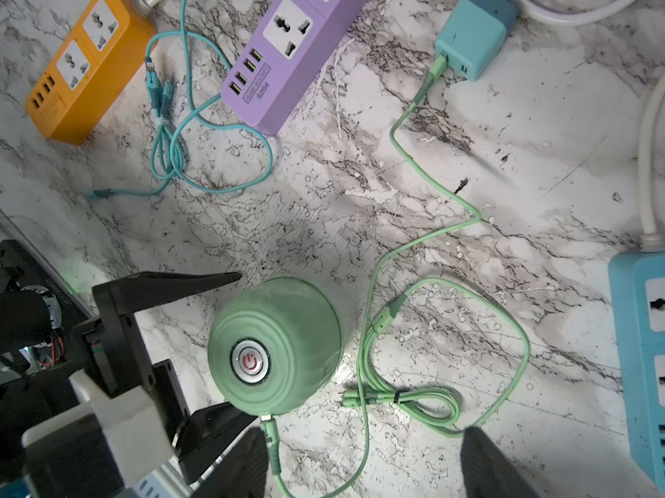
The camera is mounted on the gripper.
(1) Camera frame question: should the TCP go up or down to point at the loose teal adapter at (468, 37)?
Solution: Up
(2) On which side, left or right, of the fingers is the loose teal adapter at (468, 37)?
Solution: Right
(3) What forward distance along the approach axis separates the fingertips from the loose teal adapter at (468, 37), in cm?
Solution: 21.9 centimetres
